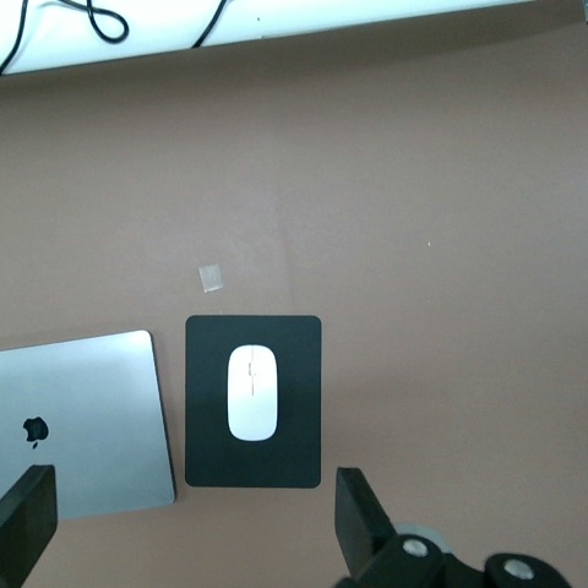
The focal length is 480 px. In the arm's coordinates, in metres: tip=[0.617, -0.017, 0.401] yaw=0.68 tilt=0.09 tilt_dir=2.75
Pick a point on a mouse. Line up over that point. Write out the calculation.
Mouse: at (251, 361)
Going straight down, the gripper lands at: (234, 348)
Error right in the image ≈ 0.020 m
Error up in the image ≈ -0.016 m
Image right, in the arm's axes = (cos(yaw), sin(yaw)) = (cos(0.68), sin(0.68)) = (0.778, 0.629)
Image up, in the arm's axes = (-sin(yaw), cos(yaw)) = (-0.629, 0.778)
Move = error right · image right + error up · image up = 0.020 · (0.778, 0.629) + (-0.016) · (-0.629, 0.778) = (0.026, 0.000) m
New position = tip + move = (0.617, -0.017) + (0.026, 0.000) = (0.643, -0.017) m
Length of the move = √(0.026² + 0.000²) = 0.026 m
Lined up before moving (within 0.02 m)? 0.026 ≥ 0.02, so no
